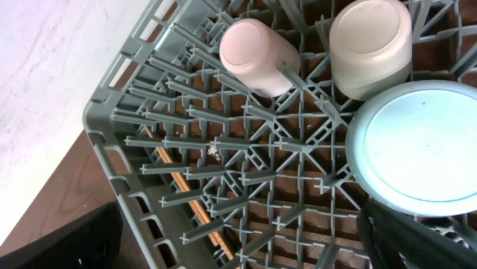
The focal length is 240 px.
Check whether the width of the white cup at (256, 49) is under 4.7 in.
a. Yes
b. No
a
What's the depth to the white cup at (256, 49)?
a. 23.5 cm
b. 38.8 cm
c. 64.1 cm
a
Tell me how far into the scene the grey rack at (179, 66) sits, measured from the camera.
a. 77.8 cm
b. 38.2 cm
b
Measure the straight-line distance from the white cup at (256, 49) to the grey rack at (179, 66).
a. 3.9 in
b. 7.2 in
b
